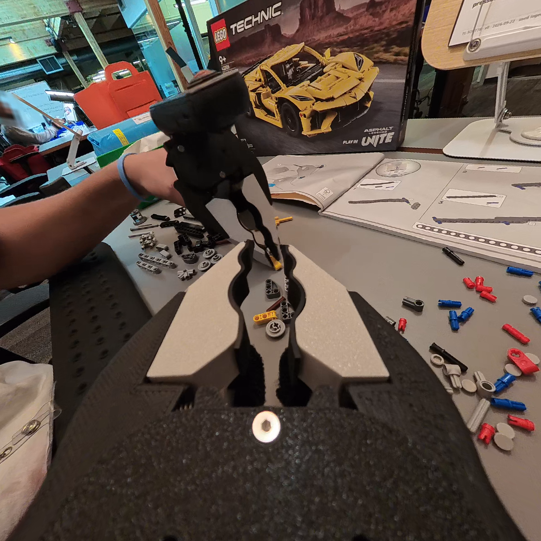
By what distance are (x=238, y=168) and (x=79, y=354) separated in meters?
0.251

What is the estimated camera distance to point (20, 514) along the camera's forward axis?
149 millimetres

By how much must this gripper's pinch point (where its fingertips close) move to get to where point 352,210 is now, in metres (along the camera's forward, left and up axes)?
(0.169, -0.116, 0.070)

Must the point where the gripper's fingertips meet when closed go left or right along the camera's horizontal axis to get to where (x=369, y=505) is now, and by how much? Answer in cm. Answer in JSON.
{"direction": "right", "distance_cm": 1.8}

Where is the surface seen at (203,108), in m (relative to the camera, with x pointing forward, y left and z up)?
(0.144, 0.043, 0.103)

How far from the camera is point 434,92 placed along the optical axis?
5.142 ft

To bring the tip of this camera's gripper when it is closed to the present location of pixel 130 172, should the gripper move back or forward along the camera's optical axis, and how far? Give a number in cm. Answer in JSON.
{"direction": "forward", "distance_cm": 12.2}

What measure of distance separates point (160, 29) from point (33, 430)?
5.998 m

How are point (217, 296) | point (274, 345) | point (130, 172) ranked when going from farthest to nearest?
point (130, 172), point (274, 345), point (217, 296)

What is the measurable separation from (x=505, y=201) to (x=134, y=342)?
38.1 centimetres

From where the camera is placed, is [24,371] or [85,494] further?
[24,371]

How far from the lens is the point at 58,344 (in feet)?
0.812

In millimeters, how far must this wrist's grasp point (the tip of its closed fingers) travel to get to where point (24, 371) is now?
318

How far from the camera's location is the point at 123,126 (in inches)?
41.24

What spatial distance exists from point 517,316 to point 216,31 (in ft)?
2.190

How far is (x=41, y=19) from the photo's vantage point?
490.7 cm

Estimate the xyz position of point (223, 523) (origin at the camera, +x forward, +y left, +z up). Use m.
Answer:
(0.038, 0.008, -0.042)

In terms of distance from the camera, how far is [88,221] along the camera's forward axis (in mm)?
308

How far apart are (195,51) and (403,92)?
2.902 meters

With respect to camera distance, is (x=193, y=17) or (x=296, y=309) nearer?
(x=296, y=309)

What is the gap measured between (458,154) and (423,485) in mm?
473

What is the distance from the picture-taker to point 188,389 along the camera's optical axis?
6.2 centimetres

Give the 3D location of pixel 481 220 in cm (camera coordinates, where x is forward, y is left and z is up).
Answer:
(25.0, -23.2, 5.5)

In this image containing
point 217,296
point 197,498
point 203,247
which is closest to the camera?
point 197,498

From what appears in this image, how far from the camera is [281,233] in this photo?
331 millimetres

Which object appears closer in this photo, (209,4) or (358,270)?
(358,270)

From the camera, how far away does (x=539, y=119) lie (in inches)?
14.51
